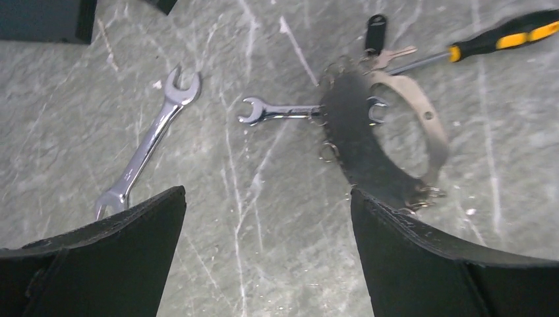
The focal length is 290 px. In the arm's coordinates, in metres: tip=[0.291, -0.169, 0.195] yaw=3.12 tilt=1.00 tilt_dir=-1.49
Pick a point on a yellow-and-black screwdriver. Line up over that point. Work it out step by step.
Yellow-and-black screwdriver: pixel (532, 26)
Where the gripper would land: (297, 192)
Gap right in the image ≈ 0.233 m
Gap up in the image ≈ 0.165 m
Image right, in the arm's axes = (cos(yaw), sin(yaw)) = (cos(3.12), sin(3.12)) = (-1.000, 0.022)
Image up, in the arm's axes = (-sin(yaw), cos(yaw)) = (-0.022, -1.000)
Move = gap right * image right + gap up * image up = 0.233 * (-1.000, 0.022) + 0.165 * (-0.022, -1.000) = (-0.237, -0.160) m
New position = tip + move = (0.291, -0.169) + (-0.237, -0.160) = (0.054, -0.329) m
Distance to move = sqrt((-0.237)^2 + (-0.160)^2) = 0.286 m
Lined up already (within 0.02 m)? 0.286 >= 0.02, so no
